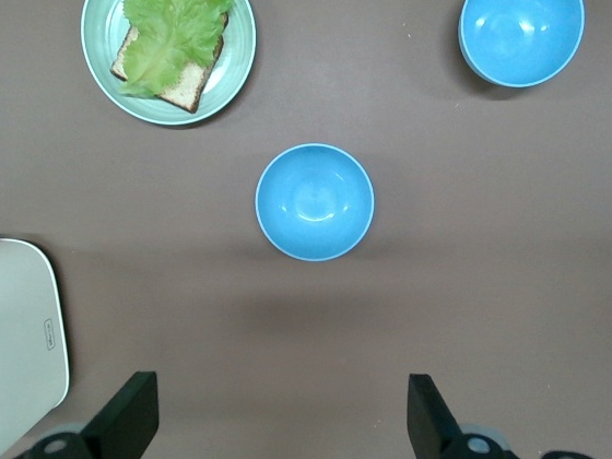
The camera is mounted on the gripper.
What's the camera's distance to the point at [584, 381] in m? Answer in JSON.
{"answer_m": 0.571}
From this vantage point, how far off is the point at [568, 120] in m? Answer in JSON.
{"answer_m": 0.518}
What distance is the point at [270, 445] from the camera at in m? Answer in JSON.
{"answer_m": 0.595}
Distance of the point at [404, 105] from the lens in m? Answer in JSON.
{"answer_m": 0.520}
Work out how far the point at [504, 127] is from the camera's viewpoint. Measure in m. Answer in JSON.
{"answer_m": 0.521}
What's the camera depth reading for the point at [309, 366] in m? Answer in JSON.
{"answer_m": 0.576}
